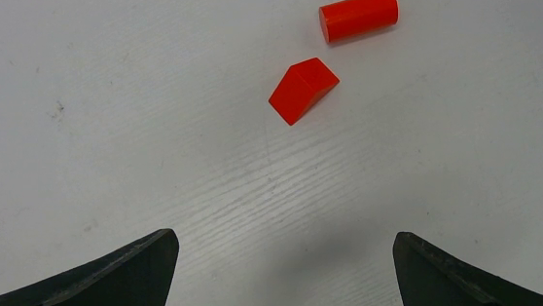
**Question:** Which direction, left or right, in the camera's frame, would you tell someone to slide the red cylinder at (359,15) so it sits level with the gripper side to side?
**Answer:** left

**Question:** Tapping the red cylinder at (359,15) on its right edge sends it which way, away from the centre or toward the centre of the image?
**Answer:** toward the centre

